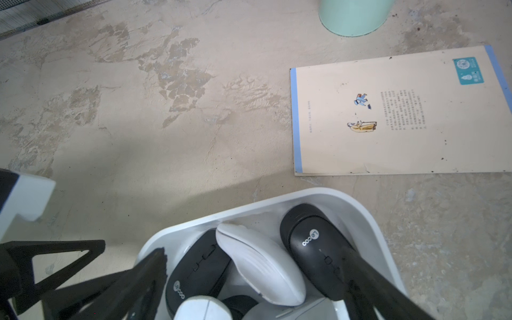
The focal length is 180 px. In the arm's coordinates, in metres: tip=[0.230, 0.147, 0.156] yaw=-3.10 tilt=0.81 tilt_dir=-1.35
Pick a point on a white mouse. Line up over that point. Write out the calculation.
White mouse: at (267, 268)
Spot straight below the gripper: (268, 247)
Gap right in the image ~ -0.001 m
Gap up in the image ~ -0.015 m
Image right, in the arm's axes = (cos(yaw), sin(yaw)) = (cos(-3.10), sin(-3.10)) = (-0.999, -0.042)
Image up, in the arm's axes = (-sin(yaw), cos(yaw)) = (0.042, -0.999)
Move = gap right * image right + gap up * image up = -0.001 * (-0.999, -0.042) + (-0.015) * (0.042, -0.999) = (0.000, 0.015) m
Goal = tip + move = (0.230, 0.147) + (0.000, 0.015) = (0.230, 0.162) m
Length of the move = sqrt(0.000**2 + 0.015**2) = 0.015 m
Lined up before moving (within 0.02 m)? 0.015 < 0.02, so yes
